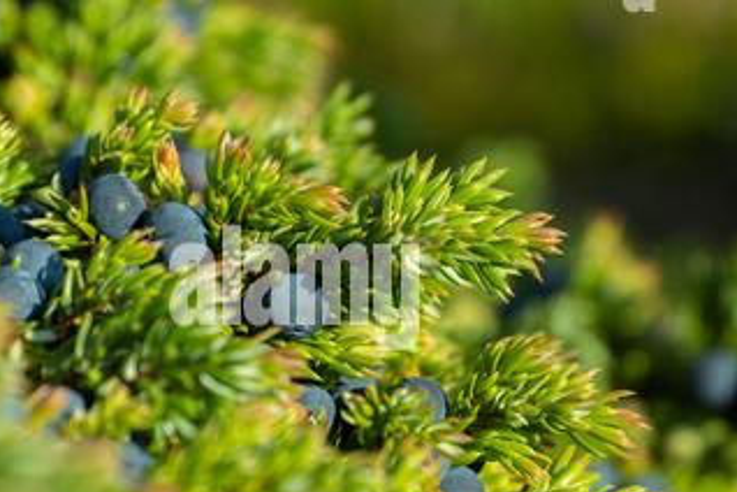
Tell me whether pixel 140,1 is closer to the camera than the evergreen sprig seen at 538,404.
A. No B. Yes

A

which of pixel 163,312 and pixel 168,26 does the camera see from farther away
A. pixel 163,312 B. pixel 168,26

B

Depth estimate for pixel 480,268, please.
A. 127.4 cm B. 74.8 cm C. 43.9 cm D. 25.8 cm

D

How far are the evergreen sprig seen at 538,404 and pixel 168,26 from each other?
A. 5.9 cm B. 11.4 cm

B

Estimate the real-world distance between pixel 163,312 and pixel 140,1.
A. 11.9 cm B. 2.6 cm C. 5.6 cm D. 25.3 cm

A

